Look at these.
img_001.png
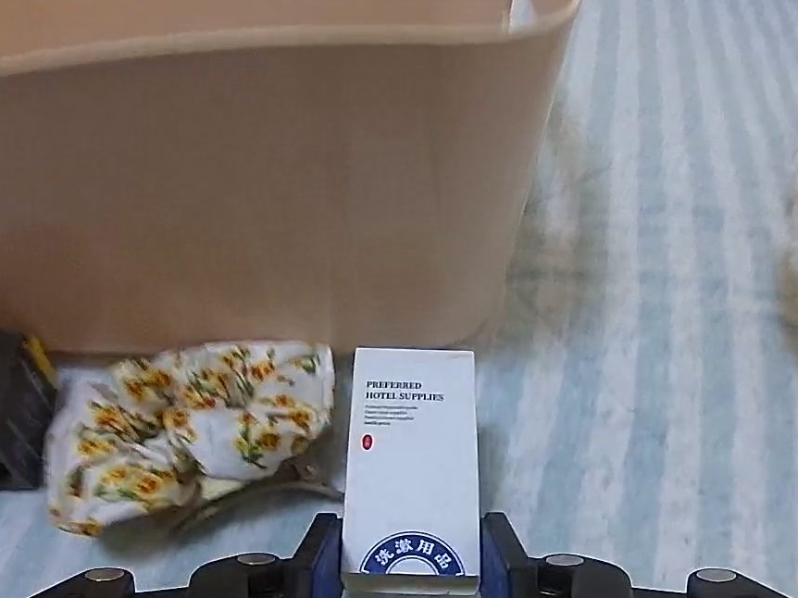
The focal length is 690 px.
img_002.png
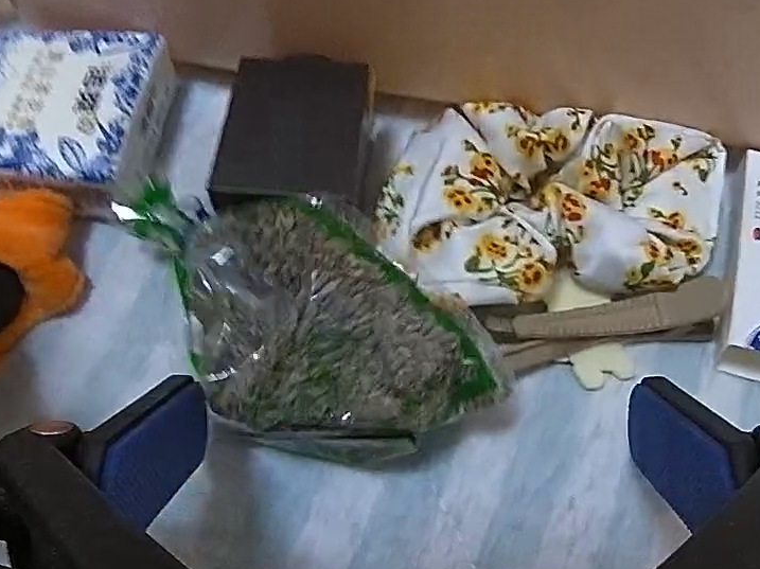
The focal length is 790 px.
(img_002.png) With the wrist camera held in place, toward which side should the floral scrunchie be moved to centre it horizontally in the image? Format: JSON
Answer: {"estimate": "left"}
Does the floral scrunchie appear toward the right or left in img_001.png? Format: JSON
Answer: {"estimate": "left"}
